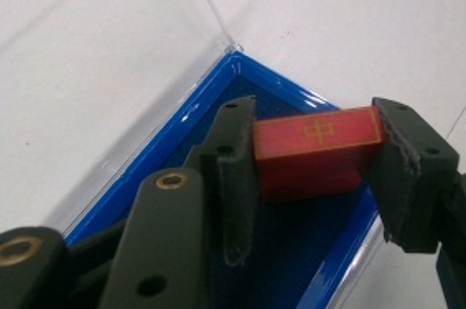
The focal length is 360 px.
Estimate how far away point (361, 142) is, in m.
0.098
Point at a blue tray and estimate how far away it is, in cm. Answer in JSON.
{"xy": [274, 291], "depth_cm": 11.3}
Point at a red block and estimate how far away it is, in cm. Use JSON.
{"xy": [315, 148], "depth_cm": 9.7}
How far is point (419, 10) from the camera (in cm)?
17.8
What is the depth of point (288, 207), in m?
0.125
